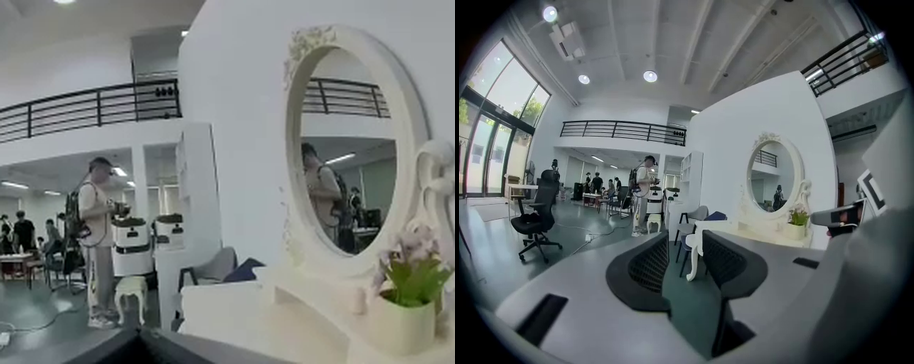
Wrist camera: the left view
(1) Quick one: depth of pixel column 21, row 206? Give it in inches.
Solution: 169.5
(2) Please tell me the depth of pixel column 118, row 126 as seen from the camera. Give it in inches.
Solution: 152.0
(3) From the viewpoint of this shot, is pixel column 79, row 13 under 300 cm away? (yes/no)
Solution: No
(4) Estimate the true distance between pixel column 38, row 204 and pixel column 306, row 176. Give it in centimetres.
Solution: 599.9
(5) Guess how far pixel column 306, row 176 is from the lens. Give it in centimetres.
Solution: 89.2
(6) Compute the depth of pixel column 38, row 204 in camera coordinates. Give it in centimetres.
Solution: 448.9
